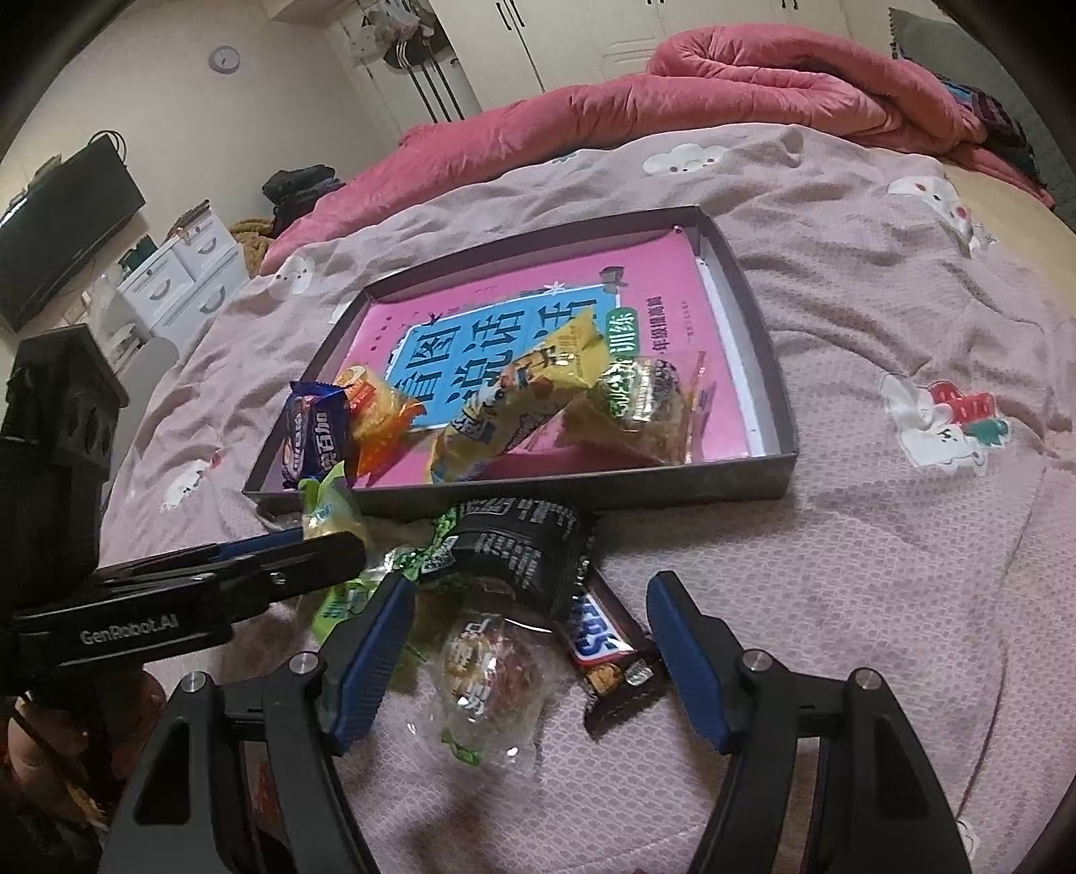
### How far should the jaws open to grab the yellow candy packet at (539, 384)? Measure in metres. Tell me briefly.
0.026 m or so.

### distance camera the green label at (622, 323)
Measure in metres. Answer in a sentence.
The camera is 0.230 m from the green label at (622, 323).

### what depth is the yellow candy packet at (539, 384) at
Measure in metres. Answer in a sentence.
The camera is 0.143 m from the yellow candy packet at (539, 384).

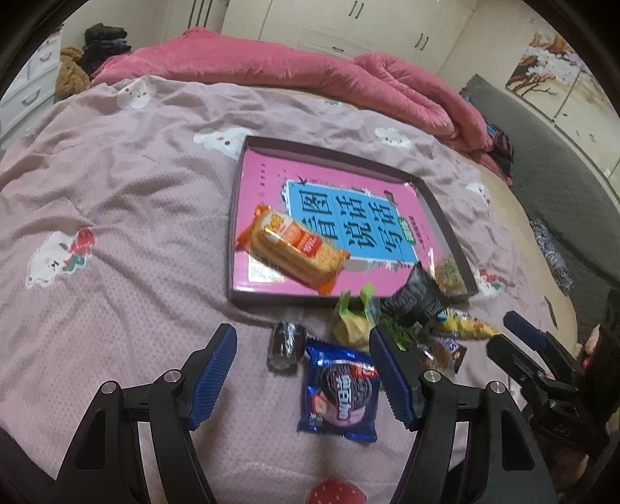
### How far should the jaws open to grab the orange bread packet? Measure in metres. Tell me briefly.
0.046 m or so.

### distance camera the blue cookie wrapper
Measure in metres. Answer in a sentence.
The camera is 0.153 m from the blue cookie wrapper.

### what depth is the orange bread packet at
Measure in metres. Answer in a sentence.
The camera is 0.204 m from the orange bread packet.

